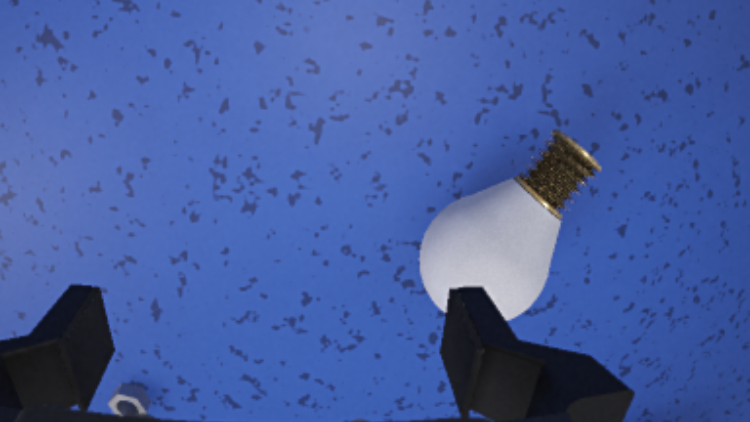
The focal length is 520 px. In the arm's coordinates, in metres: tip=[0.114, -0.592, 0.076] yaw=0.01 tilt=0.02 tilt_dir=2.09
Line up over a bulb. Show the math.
Bulb: pixel (504, 231)
Spot straight below the gripper: (288, 190)
Offset right in the picture ~ 0.079 m
Offset up in the picture ~ 0.000 m
Picture right, in the arm's axes = (cos(yaw), sin(yaw)) = (cos(0.01), sin(0.01)) = (1.000, 0.010)
Picture up, in the arm's axes = (-sin(yaw), cos(yaw)) = (-0.010, 1.000)
Move = offset right * picture right + offset up * picture up = 0.079 * (1.000, 0.010) + 0.000 * (-0.010, 1.000) = (0.079, 0.001) m
Target = tip + move = (0.114, -0.592) + (0.079, 0.001) = (0.193, -0.591) m
Distance to move = sqrt(0.079**2 + 0.001**2) = 0.079 m
Lined up already (within 0.02 m)? 0.079 >= 0.02, so no
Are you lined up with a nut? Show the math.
Nut: pixel (133, 395)
Spot straight below the gripper: (288, 190)
Offset right in the picture ~ -0.084 m
Offset up in the picture ~ -0.112 m
Picture right, in the arm's axes = (cos(yaw), sin(yaw)) = (cos(0.01), sin(0.01)) = (1.000, 0.010)
Picture up, in the arm's axes = (-sin(yaw), cos(yaw)) = (-0.010, 1.000)
Move = offset right * picture right + offset up * picture up = -0.084 * (1.000, 0.010) + (-0.112) * (-0.010, 1.000) = (-0.083, -0.113) m
Target = tip + move = (0.114, -0.592) + (-0.083, -0.113) = (0.031, -0.705) m
Distance to move = sqrt((-0.083)**2 + (-0.113)**2) = 0.140 m
Lined up (within 0.02 m)? 0.140 >= 0.02, so no
